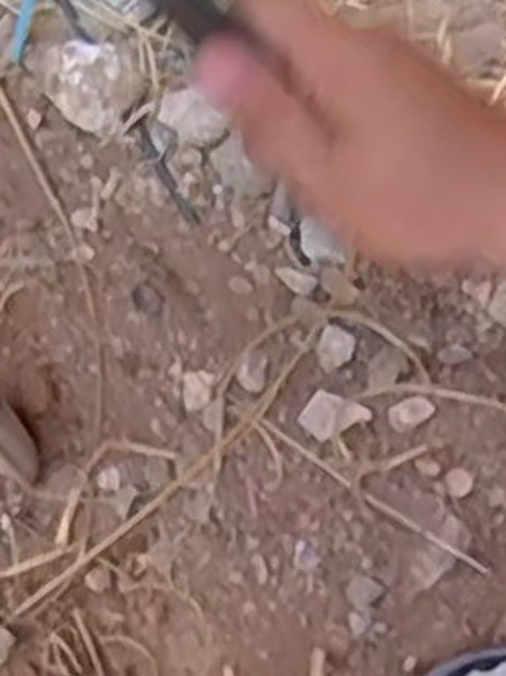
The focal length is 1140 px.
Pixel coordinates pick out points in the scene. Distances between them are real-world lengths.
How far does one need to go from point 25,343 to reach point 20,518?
4.16 inches

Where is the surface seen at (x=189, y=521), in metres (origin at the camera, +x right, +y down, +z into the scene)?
(-0.037, 0.104, 0.661)

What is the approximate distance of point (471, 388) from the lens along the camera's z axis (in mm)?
699

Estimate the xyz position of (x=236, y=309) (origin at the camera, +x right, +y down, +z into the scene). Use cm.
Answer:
(-1.0, -1.8, 71.3)

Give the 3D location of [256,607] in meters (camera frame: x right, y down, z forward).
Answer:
(0.001, 0.148, 0.648)

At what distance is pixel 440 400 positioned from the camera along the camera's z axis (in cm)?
69.4

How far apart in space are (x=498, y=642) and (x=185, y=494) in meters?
0.189

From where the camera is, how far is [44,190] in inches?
28.77

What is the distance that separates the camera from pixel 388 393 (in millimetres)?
696

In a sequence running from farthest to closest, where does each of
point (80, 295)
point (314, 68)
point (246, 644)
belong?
point (80, 295), point (246, 644), point (314, 68)

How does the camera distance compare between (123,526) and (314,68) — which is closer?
(314,68)

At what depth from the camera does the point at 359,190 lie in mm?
367

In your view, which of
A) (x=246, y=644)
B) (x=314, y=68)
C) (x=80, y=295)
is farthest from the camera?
(x=80, y=295)

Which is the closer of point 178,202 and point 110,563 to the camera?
point 110,563

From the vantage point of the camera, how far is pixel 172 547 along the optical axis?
2.153ft

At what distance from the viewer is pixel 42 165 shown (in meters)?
0.735

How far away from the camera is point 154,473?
66.7 cm

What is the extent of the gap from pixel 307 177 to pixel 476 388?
35.5 centimetres

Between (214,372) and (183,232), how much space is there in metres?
0.100

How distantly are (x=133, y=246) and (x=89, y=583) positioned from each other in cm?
21.1

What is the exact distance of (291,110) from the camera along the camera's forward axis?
1.221ft

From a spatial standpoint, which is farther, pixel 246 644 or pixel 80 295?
pixel 80 295

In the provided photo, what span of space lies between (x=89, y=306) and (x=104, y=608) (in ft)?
0.597
